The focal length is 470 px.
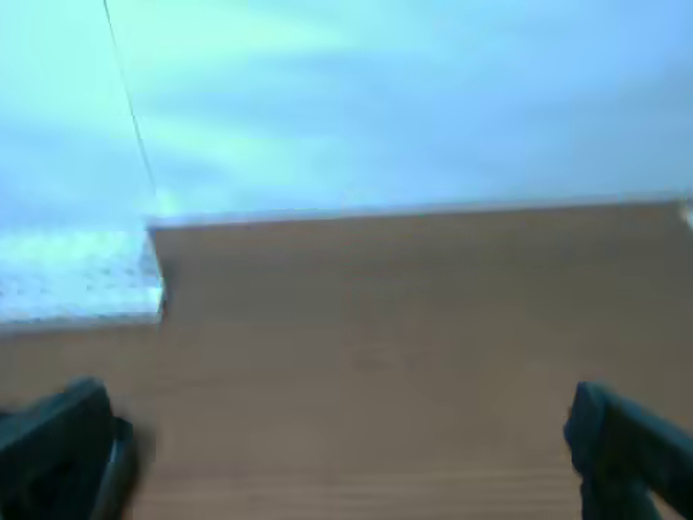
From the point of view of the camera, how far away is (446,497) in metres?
0.353

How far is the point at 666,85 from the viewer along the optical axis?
593mm

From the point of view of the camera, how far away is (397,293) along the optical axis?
0.526 metres

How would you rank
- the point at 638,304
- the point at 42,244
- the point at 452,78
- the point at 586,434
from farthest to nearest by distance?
the point at 452,78, the point at 638,304, the point at 42,244, the point at 586,434

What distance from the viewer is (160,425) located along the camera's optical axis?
0.398 meters

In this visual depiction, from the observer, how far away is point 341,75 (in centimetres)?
55.6

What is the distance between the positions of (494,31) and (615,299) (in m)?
0.329

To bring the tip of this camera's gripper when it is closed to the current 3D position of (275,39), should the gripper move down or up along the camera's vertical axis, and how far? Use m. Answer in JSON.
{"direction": "up", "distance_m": 0.276}

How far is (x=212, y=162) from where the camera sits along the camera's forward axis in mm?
614

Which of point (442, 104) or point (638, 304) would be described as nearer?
point (638, 304)

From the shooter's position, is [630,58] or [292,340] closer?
[292,340]

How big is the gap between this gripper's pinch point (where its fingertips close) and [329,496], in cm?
29.6

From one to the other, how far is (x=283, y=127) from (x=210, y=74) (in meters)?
0.105

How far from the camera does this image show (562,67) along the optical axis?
0.568 m

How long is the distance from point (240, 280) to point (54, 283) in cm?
18.9

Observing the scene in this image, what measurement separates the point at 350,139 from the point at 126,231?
29.4 centimetres

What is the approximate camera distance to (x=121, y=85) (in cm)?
54.3

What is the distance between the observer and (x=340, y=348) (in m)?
0.465

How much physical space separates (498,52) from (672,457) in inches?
22.39

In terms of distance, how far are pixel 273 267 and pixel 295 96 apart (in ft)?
0.683

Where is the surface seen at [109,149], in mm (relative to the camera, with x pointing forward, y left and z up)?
(590, 300, 140)

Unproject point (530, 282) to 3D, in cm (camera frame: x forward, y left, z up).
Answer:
(54.1, -21.0, -2.6)

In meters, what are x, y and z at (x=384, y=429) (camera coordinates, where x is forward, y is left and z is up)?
(0.397, -0.032, -0.143)

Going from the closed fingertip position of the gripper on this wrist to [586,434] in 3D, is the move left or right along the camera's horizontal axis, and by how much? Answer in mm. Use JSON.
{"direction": "right", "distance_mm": 45}

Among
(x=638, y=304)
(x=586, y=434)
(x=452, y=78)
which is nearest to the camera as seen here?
(x=586, y=434)

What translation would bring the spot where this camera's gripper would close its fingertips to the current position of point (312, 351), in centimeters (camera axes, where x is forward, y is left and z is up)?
(36.4, 3.3, -6.0)
